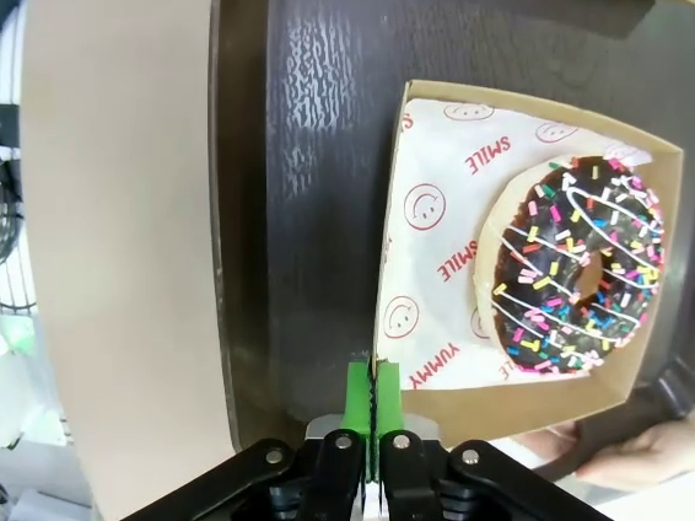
**I'm wondering how far the point at 80,402 is from the point at 508,127.
(A) 23cm
(B) 51cm**
(B)

**what is distance of the point at 205,220 to the camera
(A) 20cm
(B) 79cm
(C) 39cm
(D) 158cm**
(C)

**Work out how far the point at 173,438 is from the camera's viewpoint.
(A) 46cm
(B) 30cm**
(A)

**Can you tell how far the point at 17,489 is from the camera?
(A) 152cm
(B) 276cm**
(A)

